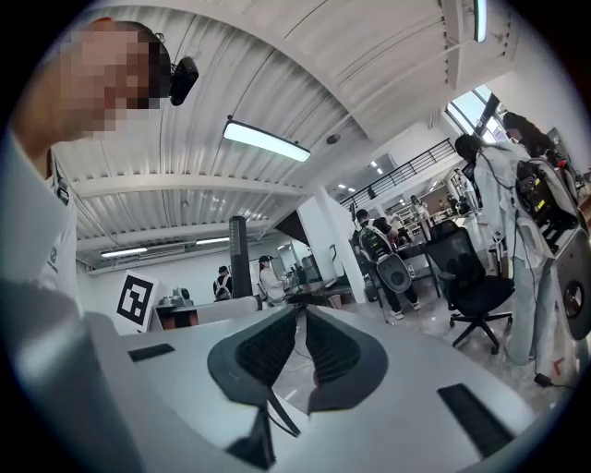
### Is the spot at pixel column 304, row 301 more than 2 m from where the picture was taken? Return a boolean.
true

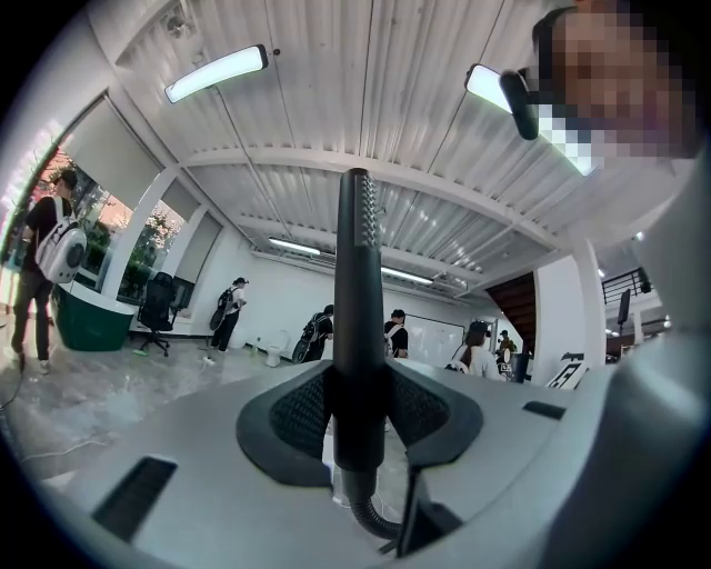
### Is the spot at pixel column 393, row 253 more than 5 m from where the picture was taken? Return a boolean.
false

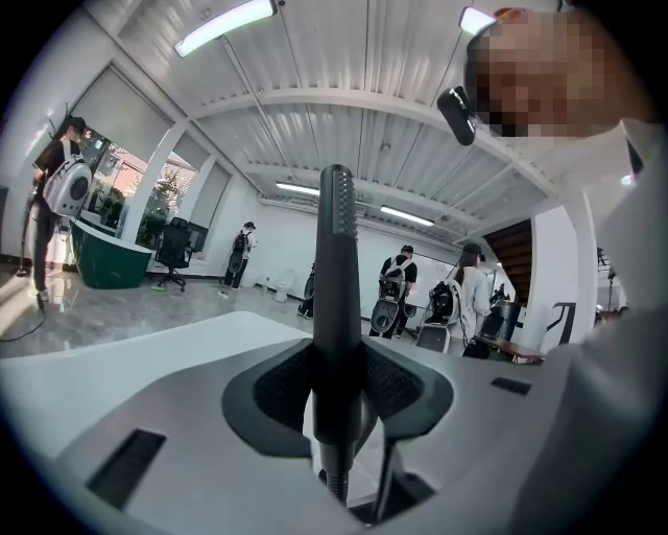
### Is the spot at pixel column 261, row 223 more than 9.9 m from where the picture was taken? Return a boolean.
false

